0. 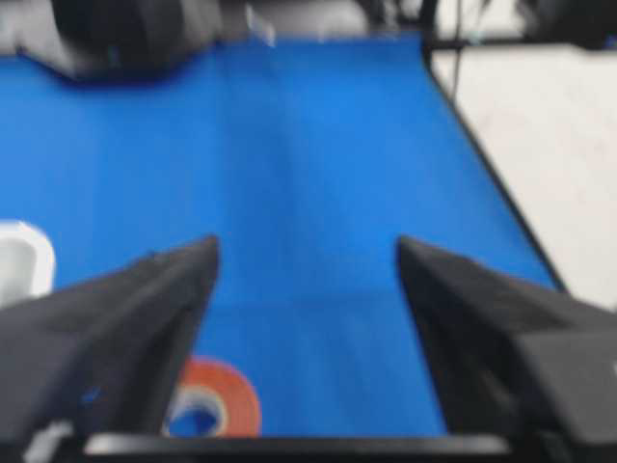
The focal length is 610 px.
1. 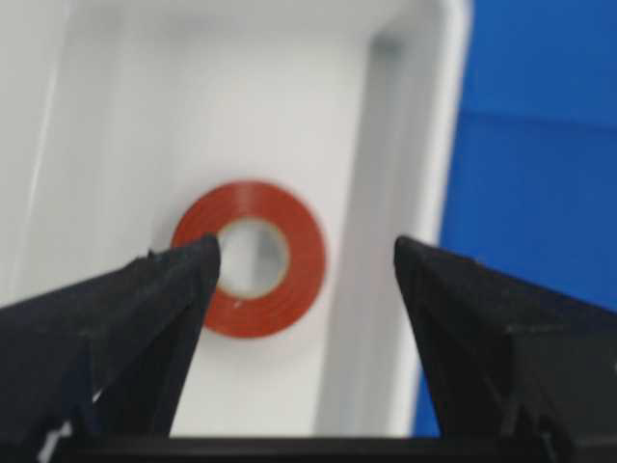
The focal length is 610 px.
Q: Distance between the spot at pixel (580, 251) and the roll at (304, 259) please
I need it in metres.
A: 0.14 meters
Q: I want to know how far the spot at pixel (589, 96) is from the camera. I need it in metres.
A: 0.32 meters
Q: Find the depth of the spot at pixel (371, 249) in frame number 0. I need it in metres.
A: 0.46 meters
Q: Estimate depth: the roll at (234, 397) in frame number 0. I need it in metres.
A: 0.35 meters
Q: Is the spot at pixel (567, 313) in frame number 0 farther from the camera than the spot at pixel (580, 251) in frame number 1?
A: Nope
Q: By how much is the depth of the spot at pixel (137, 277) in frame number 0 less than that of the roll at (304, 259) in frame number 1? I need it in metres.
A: 0.17 meters
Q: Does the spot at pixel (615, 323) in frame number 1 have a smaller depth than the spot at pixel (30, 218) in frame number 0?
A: Yep
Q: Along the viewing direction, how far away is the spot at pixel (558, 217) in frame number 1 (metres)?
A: 0.31 meters
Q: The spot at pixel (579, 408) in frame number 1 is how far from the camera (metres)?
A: 0.09 meters
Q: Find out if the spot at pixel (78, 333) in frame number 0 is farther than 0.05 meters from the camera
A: Yep
